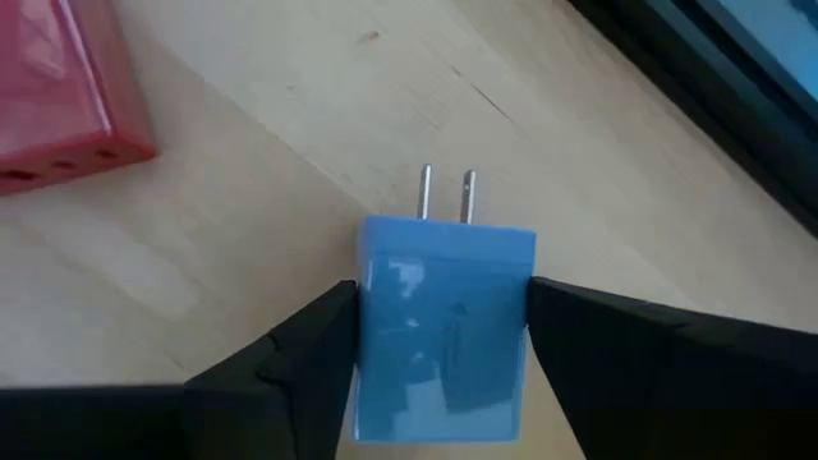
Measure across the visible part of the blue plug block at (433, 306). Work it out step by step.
Physical span ≈ 4.1 cm
Endpoints: (360, 301), (525, 313)
Apparent span = √((525 - 360)² + (313 - 301)²) = 165 px
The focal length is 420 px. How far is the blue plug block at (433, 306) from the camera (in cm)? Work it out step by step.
Depth = focal length · physical span / apparent span = 420 · 4.1 / 165 = 10.4 cm
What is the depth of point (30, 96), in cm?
8.6
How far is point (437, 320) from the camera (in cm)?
9.8
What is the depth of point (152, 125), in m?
0.12
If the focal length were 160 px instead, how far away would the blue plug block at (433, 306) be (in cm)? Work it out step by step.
Depth = focal length · physical span / apparent span = 160 · 4.1 / 165 = 4.0 cm
